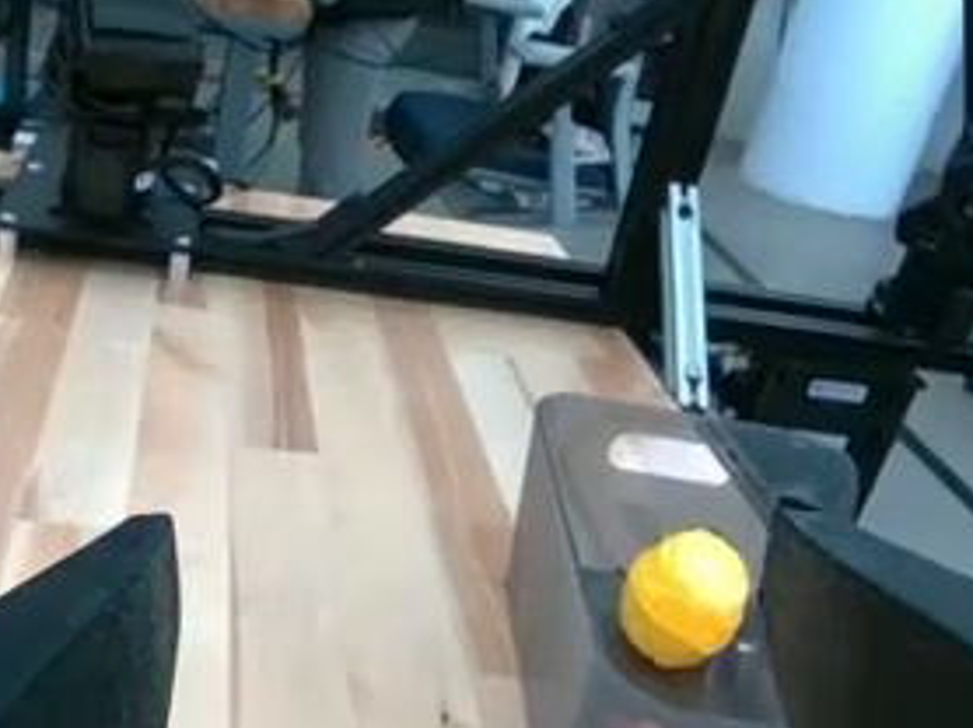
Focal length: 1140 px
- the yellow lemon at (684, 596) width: 5.4 cm
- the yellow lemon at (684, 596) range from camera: 43.6 cm
